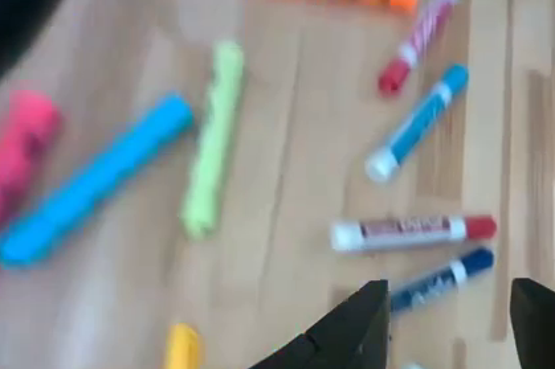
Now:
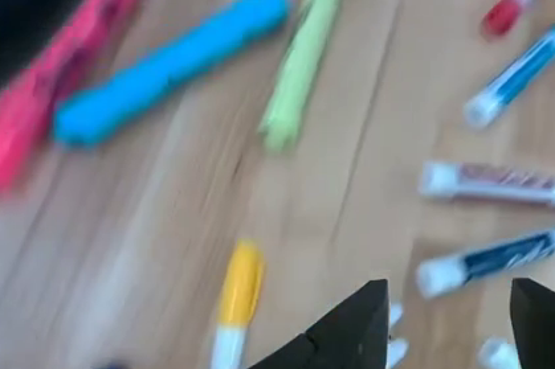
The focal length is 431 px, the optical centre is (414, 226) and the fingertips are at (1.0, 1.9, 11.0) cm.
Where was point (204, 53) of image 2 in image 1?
[122, 166]
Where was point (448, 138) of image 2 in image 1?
[355, 193]
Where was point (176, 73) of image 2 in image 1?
[101, 188]
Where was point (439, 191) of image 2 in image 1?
[348, 247]
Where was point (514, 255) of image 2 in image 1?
[414, 294]
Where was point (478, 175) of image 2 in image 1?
[381, 228]
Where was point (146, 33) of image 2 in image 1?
[70, 151]
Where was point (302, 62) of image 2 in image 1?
[211, 159]
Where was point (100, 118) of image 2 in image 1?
[37, 242]
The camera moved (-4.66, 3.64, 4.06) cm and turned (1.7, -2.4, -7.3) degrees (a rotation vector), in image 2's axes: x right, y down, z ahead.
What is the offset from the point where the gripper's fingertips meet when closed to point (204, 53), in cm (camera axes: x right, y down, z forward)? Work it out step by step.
In image 1: (122, 166)
Lens distortion: small
With the camera's turn undone = (122, 166) rotated by (-1.7, 2.4, 7.3) degrees = (158, 146)
Shift in y = 146 - 53 = 93 px
Pixels from centre = 146 - 226 = -80 px
Depth = (focal length * move down - pixels from centre * move ahead) / shift = (431 * 3.64 - (-80) * 4.06) / 93 = (1568.84 - (-324.8)) / 93 = 1893.64 / 93 = 20.4 cm
Right of the camera: about -10.1 cm
Down from the camera: about -8.3 cm
From the fingertips = (right, down, depth) - fingertips = (-10.1, -8.3, 20.4) - (1.0, 1.9, 11.0) = (-11.1, -10.2, 9.4) cm
Between the fingers? no
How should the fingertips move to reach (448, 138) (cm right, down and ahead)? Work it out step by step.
In image 1: (355, 193)
Lens distortion: small
With the camera's turn undone = (355, 193) rotated by (-1.7, 2.4, 7.3) degrees = (377, 200)
Shift in x = 377 - 448 = -71 px
Pixels from centre = 377 - 414 = -37 px
Depth = (focal length * move right - pixels from centre * move ahead) / shift = (431 * (-4.66) - (-37) * 4.06) / (-71) = (-2008.46 - (-150.22)) / (-71) = -1858.24 / (-71) = 26.2 cm
Right of the camera = (x - centre x) * depth / focal length = (448 - 414) * 26.2 / 431 = 2.1 cm
Down from the camera = (y - centre y) * depth / focal length = (138 - 226) * 26.2 / 431 = -5.3 cm
From the fingertips = (right, down, depth) - fingertips = (2.1, -5.3, 26.2) - (1.0, 1.9, 11.0) = (1.1, -7.2, 15.2) cm
Between the fingers? no
